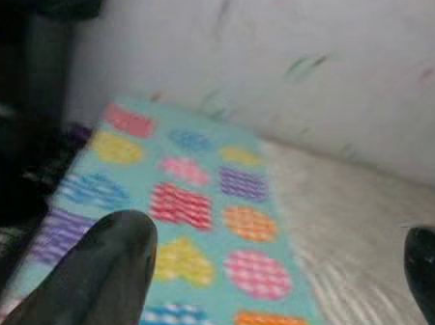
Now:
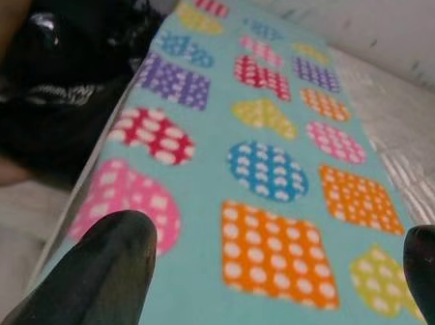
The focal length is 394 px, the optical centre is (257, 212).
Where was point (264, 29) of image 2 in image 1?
[190, 139]
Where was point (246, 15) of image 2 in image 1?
[172, 126]
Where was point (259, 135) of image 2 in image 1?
[169, 291]
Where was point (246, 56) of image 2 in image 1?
[164, 183]
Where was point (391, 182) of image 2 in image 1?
[317, 313]
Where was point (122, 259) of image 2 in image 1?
on the gripper
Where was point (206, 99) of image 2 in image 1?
hidden
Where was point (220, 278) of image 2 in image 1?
out of view
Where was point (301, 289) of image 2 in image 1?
out of view
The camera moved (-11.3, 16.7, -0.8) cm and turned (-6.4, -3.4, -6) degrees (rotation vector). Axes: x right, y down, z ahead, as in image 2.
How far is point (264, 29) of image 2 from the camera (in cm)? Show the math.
Same point in image 1: (190, 139)
Lens distortion: small
Corrected for the turn = (190, 139) rotated by (6.4, 3.4, 6) degrees = (223, 88)
Shift in y = 88 − 29 = 59 px
Pixels from centre = 88 − 212 = -124 px
Depth = (focal length × move down − pixels from centre × move ahead) / shift = (394 × 16.7 − (-124) × (-0.8)) / 59 = (6579.8 − 99.2) / 59 = 6480.6 / 59 = 109.8 cm
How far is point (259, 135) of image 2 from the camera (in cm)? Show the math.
Same point in image 1: (169, 291)
Lens distortion: small
Corrected for the turn = (169, 291) rotated by (6.4, 3.4, 6) degrees = (189, 237)
Shift in y = 237 − 135 = 102 px
Pixels from centre = 237 − 212 = 25 px
Depth = (focal length × move down − pixels from centre × move ahead) / shift = (394 × 16.7 − 25 × (-0.8)) / 102 = (6579.8 − (-20)) / 102 = 6599.8 / 102 = 64.7 cm
